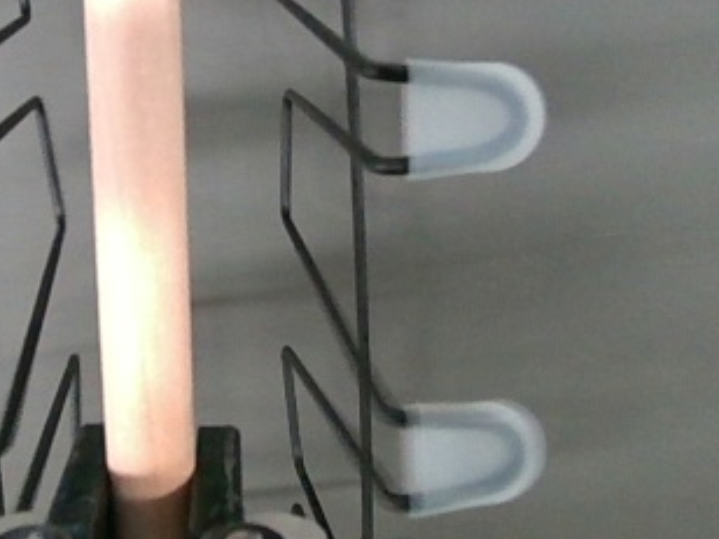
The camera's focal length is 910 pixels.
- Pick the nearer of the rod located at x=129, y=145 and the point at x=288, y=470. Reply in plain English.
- the rod located at x=129, y=145
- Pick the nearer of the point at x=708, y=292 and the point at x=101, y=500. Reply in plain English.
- the point at x=101, y=500
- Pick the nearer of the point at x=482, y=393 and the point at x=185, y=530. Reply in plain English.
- the point at x=185, y=530
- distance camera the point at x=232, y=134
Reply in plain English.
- I'd say 36.3 cm.
